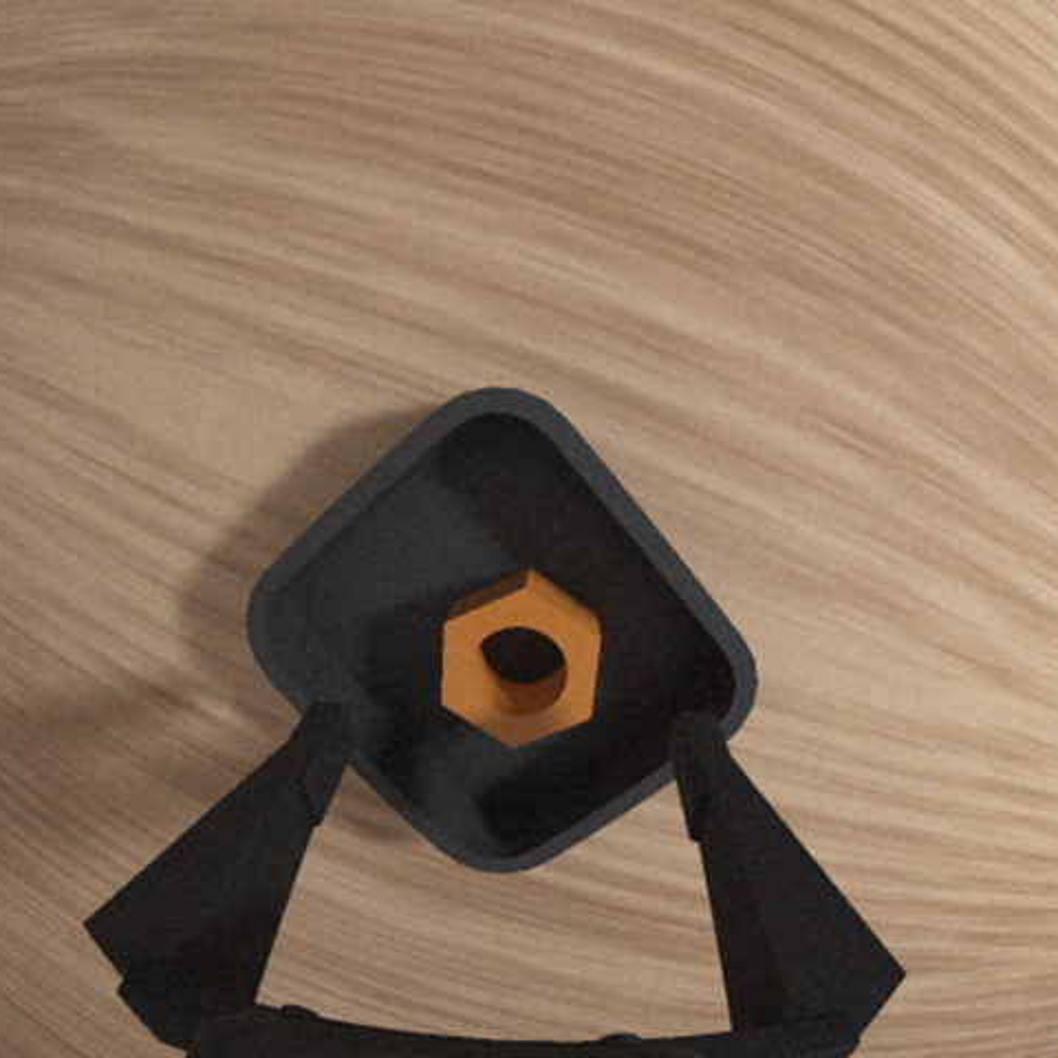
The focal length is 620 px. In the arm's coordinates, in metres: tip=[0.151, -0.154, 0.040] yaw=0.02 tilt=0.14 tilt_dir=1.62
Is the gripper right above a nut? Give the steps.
Nut: at (510, 699)
Spot straight below the gripper: (521, 659)
Error right in the image ≈ -0.002 m
Error up in the image ≈ -0.007 m
Image right, in the arm's axes = (cos(yaw), sin(yaw)) = (cos(0.02), sin(0.02)) = (1.000, 0.020)
Image up, in the arm's axes = (-sin(yaw), cos(yaw)) = (-0.020, 1.000)
Move = error right * image right + error up * image up = -0.002 * (1.000, 0.020) + (-0.007) * (-0.020, 1.000) = (-0.002, -0.007) m
Target = tip + move = (0.151, -0.154) + (-0.002, -0.007) = (0.149, -0.161) m
Distance to move = sqrt((-0.002)^2 + (-0.007)^2) = 0.007 m
Lined up (within 0.02 m)? 0.007 < 0.02, so yes
